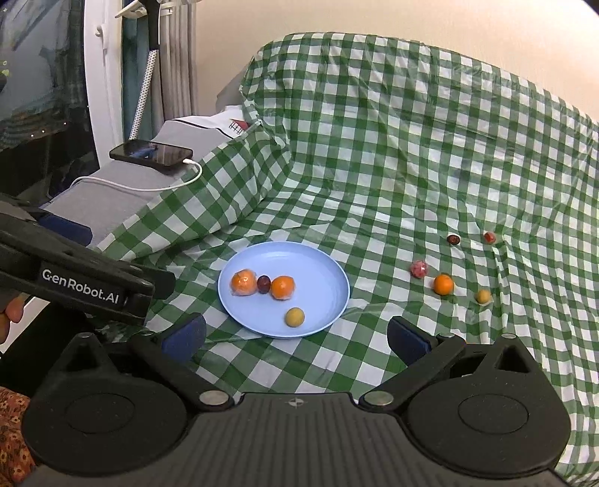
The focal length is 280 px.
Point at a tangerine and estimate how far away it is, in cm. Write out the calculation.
Pixel: (244, 284)
Edges: (230, 282), (256, 282)
Apparent span = 256 - 230 = 26 px
Real span: about 3.9 cm
Depth = focal length * real span / apparent span = 280 * 3.9 / 26 = 42.0 cm
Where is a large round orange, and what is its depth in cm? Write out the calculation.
Pixel: (283, 284)
Edges: (270, 287), (294, 287)
Apparent span = 294 - 270 = 24 px
Real span: about 3.6 cm
Depth = focal length * real span / apparent span = 280 * 3.6 / 24 = 42.0 cm
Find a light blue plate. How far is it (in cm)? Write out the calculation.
Pixel: (321, 293)
Edges: (218, 289), (349, 289)
Apparent span = 349 - 218 = 131 px
Real span: about 19.9 cm
Depth = focal length * real span / apparent span = 280 * 19.9 / 131 = 42.5 cm
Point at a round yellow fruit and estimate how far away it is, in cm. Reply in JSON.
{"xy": [294, 317], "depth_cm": 38.1}
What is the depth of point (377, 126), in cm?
64.9
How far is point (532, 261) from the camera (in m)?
0.521
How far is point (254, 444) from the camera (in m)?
0.043
